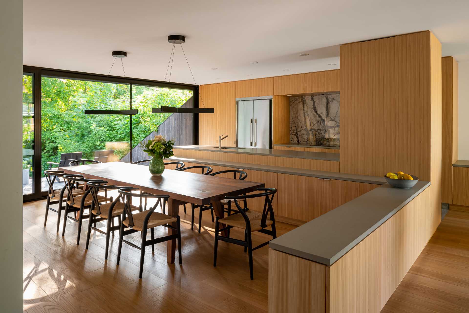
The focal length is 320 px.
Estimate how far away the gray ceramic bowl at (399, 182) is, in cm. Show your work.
Opposite edges: (386, 181), (418, 179)
Physical size ~ 32.8 cm
Size in pixels = sqrt((418 - 386)**2 + (181 - 179)**2) = 32 px
Depth = focal length * physical size / size in pixels = 320 * 32.8 / 32 = 328.0 cm
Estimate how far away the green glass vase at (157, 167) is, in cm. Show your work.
Opposite edges: (156, 156), (156, 176)
Physical size ~ 25.5 cm
Size in pixels = 176 - 156 = 20 px
Depth = focal length * physical size / size in pixels = 320 * 25.5 / 20 = 408.0 cm
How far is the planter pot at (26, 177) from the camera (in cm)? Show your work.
Opposite edges: (25, 168), (25, 184)
Physical size ~ 29.3 cm
Size in pixels = 184 - 168 = 16 px
Depth = focal length * physical size / size in pixels = 320 * 29.3 / 16 = 586.0 cm
